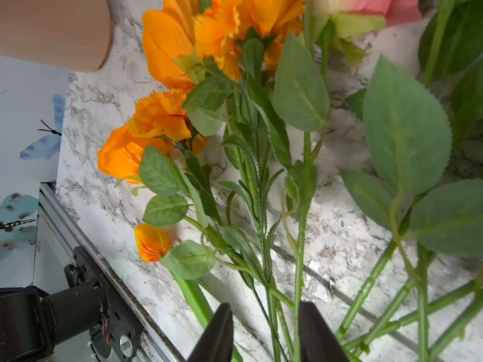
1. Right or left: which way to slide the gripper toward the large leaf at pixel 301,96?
Right
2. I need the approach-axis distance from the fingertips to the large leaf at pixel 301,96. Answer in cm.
Approximately 7.0 cm
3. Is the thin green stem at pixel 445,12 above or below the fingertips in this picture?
Above
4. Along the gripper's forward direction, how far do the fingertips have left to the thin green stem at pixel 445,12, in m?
Approximately 0.076 m
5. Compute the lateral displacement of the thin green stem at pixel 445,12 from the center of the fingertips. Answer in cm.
Right 9.3 cm
